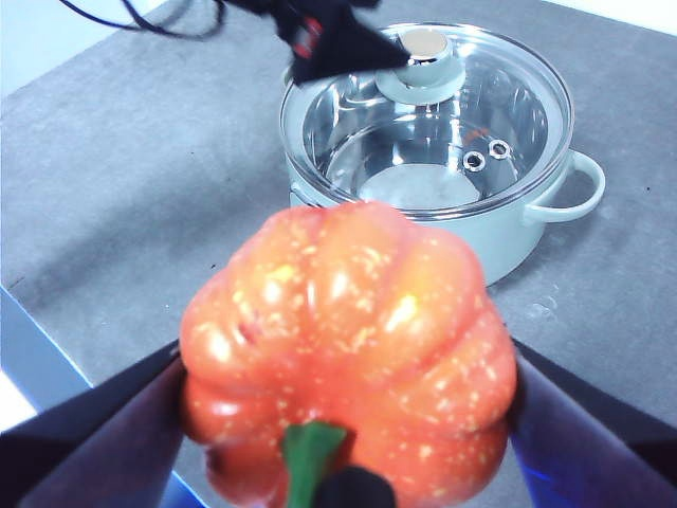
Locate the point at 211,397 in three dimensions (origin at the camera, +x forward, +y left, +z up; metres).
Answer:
(0.092, 0.026, -0.028)

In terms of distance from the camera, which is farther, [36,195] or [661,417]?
[36,195]

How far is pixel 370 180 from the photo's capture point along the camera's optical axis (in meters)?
0.52

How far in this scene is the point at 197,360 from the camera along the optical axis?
0.295 feet

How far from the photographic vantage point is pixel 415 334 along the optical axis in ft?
0.28

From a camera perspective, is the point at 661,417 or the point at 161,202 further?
the point at 161,202

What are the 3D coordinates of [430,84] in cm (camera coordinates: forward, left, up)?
(36.0, -6.3, 12.7)

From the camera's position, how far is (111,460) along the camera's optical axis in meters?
0.05

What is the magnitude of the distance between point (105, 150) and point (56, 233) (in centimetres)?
13.3

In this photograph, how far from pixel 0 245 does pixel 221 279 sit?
0.57 metres

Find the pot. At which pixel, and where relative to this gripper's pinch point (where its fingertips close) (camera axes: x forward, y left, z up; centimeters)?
(481,238), offset (22.6, -10.2, 3.6)

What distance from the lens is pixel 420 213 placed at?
1.112ft

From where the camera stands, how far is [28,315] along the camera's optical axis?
0.48 m

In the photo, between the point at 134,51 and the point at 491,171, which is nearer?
the point at 491,171

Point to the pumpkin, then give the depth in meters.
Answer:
[349,361], 0.084 meters

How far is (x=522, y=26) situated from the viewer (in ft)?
2.29

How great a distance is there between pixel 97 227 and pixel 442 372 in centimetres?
54.6

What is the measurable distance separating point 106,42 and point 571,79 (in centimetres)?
70.3

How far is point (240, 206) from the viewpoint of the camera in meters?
0.54
